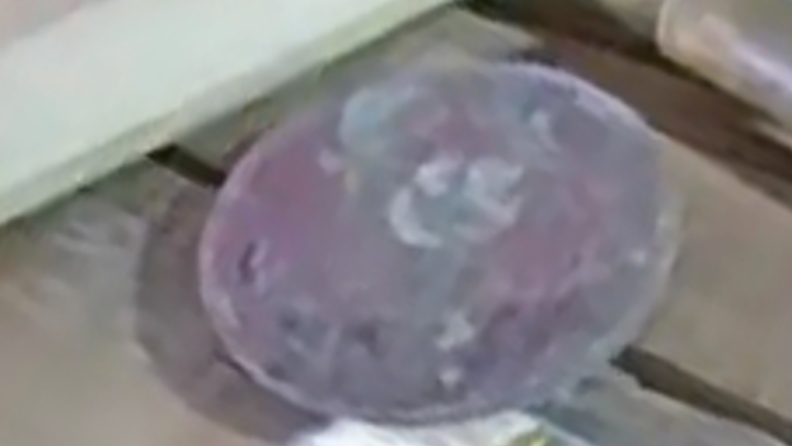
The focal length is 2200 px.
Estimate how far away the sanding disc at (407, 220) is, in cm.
44.6
